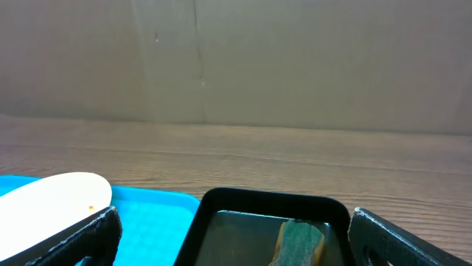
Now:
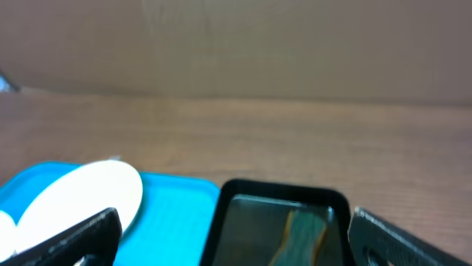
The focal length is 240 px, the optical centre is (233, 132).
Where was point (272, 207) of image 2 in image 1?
[261, 222]
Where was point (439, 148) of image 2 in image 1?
[430, 168]
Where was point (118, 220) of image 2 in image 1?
on the gripper
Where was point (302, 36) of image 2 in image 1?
[287, 62]
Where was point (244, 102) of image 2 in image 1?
[231, 127]
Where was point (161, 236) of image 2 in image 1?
[126, 252]
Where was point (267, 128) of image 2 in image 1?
[254, 149]
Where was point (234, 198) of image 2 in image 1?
[218, 212]
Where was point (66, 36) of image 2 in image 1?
[55, 56]
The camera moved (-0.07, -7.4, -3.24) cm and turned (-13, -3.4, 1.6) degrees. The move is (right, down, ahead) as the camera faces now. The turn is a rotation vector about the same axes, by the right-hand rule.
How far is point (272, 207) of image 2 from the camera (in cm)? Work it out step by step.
Match in image 1: (261, 222)
Lens distortion: small
Corrected for the turn = (261, 222) rotated by (13, 3.4, -1.6) degrees = (275, 163)
Parallax in y = 163 − 207 = -44 px
Pixels from centre = 163 − 132 = 31 px
Depth = (focal length × move down − pixels from centre × move ahead) ÷ parallax = (240 × (-7.4) − 31 × (-3.24)) ÷ (-44) = (-1776 − (-100.44)) ÷ (-44) = -1675.56 ÷ (-44) = 38.1 cm
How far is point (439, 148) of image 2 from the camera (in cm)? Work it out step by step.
Match in image 1: (430, 168)
Lens distortion: small
Corrected for the turn = (430, 168) rotated by (13, 3.4, -1.6) degrees = (454, 108)
Parallax in y = 108 − 148 = -40 px
Pixels from centre = 108 − 132 = -24 px
Depth = (focal length × move down − pixels from centre × move ahead) ÷ parallax = (240 × (-7.4) − (-24) × (-3.24)) ÷ (-40) = (-1776 − 77.76) ÷ (-40) = -1853.76 ÷ (-40) = 46.3 cm
